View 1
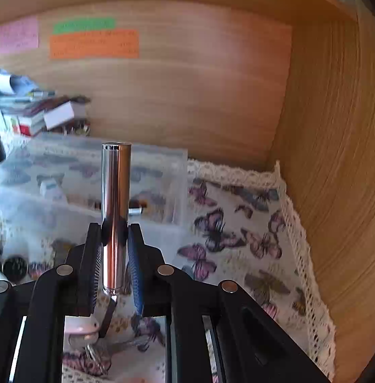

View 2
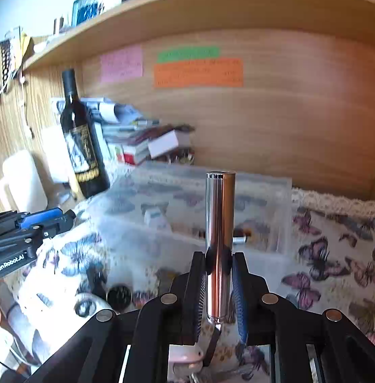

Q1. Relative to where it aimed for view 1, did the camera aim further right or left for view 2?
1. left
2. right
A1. 1

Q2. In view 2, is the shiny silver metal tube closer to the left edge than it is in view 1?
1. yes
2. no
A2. 2

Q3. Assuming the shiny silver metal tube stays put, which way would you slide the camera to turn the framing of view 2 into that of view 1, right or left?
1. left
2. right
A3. 2

